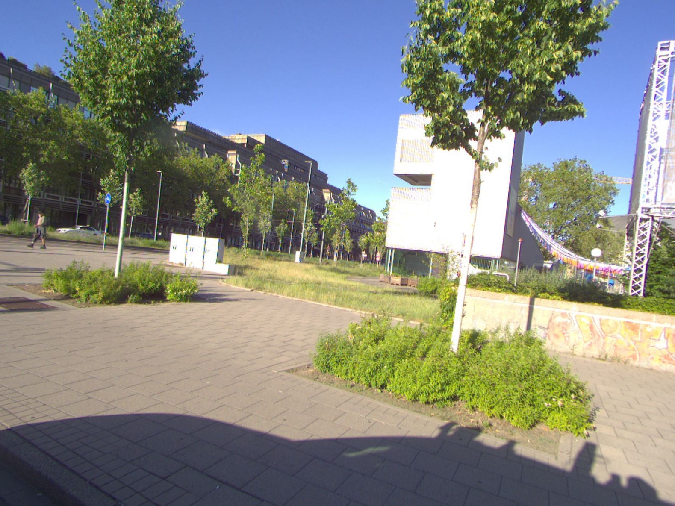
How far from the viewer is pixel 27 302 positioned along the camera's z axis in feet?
23.6

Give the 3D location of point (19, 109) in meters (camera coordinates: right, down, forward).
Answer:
(-37.09, -16.08, 50.52)

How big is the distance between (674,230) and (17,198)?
7136 cm

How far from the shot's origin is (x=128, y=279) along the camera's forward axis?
9.16m

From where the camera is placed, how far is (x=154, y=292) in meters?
8.68

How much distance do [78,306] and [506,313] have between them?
7.98 m

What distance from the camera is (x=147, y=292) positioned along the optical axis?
8.45 m

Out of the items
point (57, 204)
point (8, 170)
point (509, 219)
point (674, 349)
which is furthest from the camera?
point (57, 204)

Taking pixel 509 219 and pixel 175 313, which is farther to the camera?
pixel 509 219

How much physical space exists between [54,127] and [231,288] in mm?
53763

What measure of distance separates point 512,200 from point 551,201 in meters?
38.0

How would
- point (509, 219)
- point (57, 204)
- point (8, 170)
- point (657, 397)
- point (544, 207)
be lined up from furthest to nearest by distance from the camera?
point (544, 207) → point (57, 204) → point (8, 170) → point (509, 219) → point (657, 397)

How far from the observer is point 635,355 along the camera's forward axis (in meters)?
7.31

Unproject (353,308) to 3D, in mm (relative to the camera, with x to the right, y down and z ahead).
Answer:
(405, 1340, 10445)

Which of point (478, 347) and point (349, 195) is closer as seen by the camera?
point (478, 347)

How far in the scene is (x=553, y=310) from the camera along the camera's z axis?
804 cm

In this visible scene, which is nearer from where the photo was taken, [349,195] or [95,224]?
[349,195]

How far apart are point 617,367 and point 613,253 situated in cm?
7428

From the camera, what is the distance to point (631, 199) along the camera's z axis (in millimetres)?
16799

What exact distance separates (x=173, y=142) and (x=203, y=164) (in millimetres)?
74833

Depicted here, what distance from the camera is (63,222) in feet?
235

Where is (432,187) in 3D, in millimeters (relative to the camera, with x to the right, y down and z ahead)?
(7702, -5078, 34190)

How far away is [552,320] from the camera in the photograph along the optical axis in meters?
7.99
